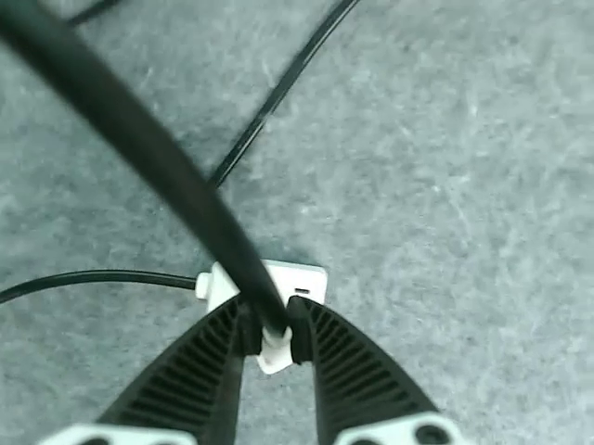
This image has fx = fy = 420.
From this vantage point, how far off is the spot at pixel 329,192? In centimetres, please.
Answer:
19 cm.
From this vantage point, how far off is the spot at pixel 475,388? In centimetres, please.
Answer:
19 cm.
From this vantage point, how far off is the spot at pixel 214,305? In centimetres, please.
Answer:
17 cm.
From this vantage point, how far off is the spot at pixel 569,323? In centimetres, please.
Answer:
18 cm.
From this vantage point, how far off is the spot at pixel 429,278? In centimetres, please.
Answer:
19 cm.
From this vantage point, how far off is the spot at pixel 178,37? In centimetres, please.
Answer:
19 cm.
